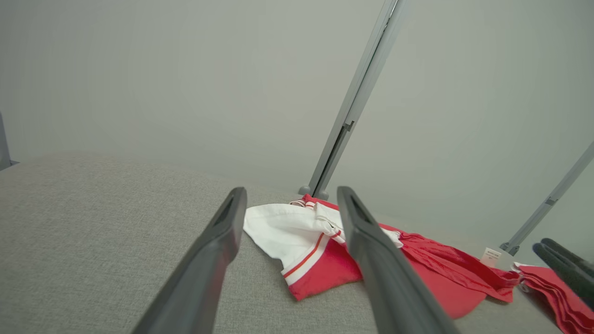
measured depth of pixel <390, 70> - 66 centimetres
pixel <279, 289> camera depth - 23 centimetres
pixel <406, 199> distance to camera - 87 centimetres
